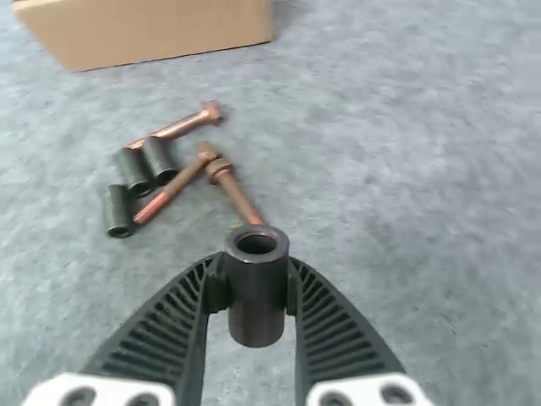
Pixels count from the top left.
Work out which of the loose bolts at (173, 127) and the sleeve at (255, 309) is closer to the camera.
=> The sleeve
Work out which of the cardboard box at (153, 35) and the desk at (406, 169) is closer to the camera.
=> The desk
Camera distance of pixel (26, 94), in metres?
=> Approximately 0.335 m
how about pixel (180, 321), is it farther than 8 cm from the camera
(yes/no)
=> Yes
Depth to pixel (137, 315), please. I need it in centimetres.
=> Approximately 9.5 cm
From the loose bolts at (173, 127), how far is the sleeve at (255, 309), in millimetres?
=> Approximately 198 mm
